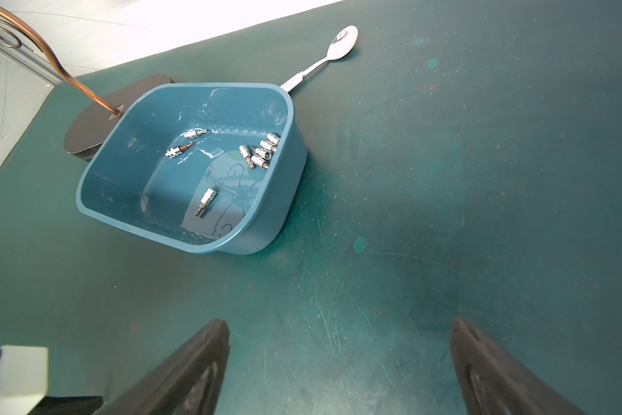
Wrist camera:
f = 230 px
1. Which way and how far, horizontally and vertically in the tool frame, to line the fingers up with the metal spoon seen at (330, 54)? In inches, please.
left: 0.2 inches, up: 4.7 inches
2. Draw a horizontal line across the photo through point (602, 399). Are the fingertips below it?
no
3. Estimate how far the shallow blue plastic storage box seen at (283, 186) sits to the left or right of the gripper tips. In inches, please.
left: 1.9 inches
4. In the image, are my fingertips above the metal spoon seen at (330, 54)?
no
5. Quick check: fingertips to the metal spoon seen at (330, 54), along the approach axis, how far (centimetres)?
roughly 32.3 centimetres
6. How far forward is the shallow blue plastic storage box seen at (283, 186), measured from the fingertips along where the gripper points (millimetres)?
roughly 144 millimetres
